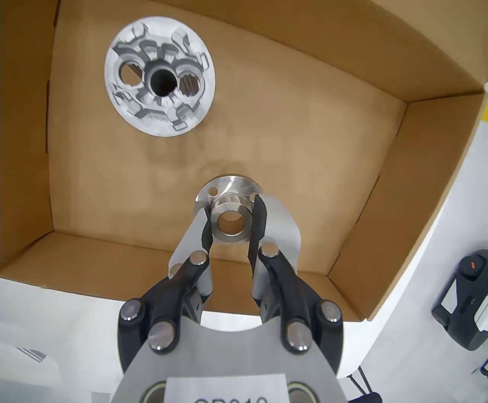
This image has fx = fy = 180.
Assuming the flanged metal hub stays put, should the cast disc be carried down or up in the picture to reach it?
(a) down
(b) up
(a) down
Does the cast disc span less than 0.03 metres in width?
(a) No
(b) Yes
(a) No
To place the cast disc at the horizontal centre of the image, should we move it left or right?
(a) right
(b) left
(a) right
